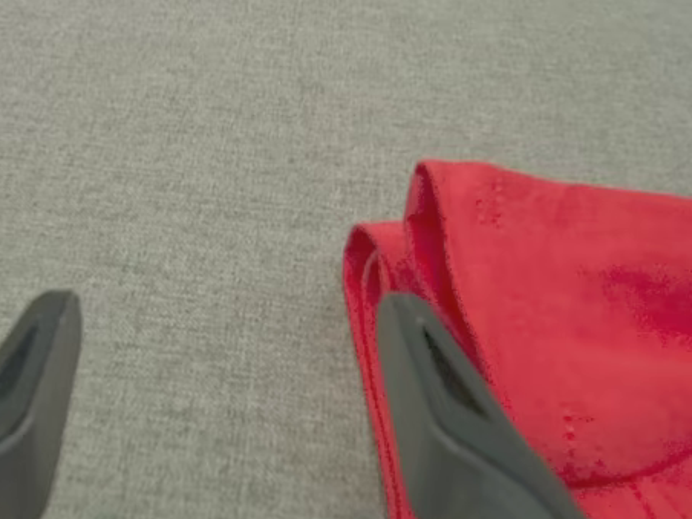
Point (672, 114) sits 0.249 m from the camera.
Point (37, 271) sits 0.165 m from the camera.
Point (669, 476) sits 0.134 m from the camera.
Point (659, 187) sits 0.220 m from the camera.
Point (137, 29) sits 0.250 m from the camera.
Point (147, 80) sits 0.227 m from the camera.
